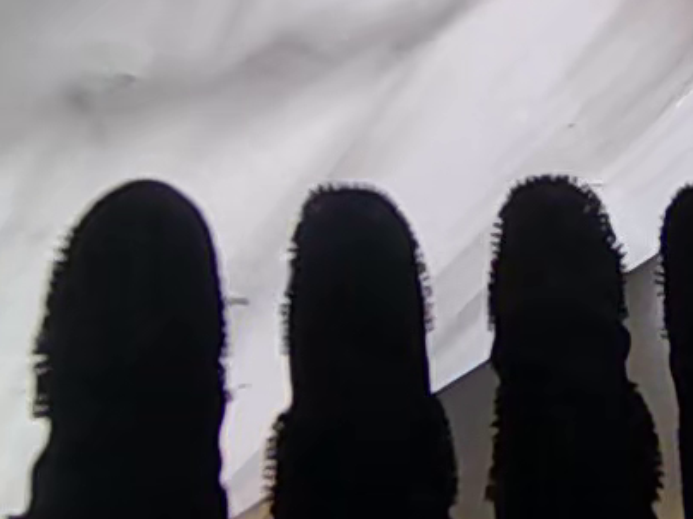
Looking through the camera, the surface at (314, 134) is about 22 cm away.
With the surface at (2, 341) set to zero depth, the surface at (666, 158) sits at 11 cm.
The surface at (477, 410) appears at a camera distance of 56 cm.
